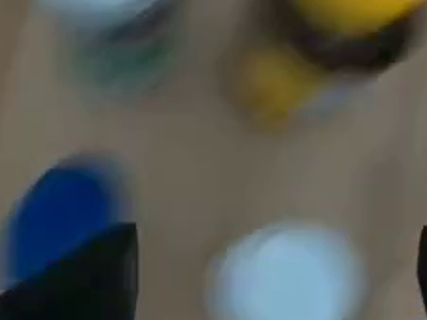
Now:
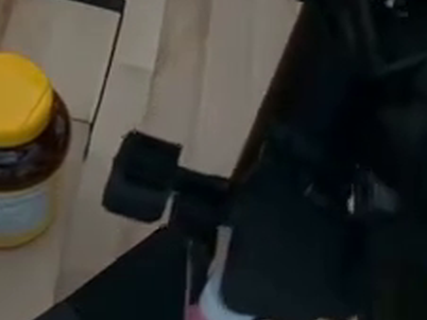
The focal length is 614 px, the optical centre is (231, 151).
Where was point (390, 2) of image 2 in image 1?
moved
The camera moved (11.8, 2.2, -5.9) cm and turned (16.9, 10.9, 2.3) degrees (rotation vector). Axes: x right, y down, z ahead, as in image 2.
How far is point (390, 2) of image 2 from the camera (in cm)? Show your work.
Same point in image 1: it moved, so can't triangulate
Estimated depth ~ 22.9 cm
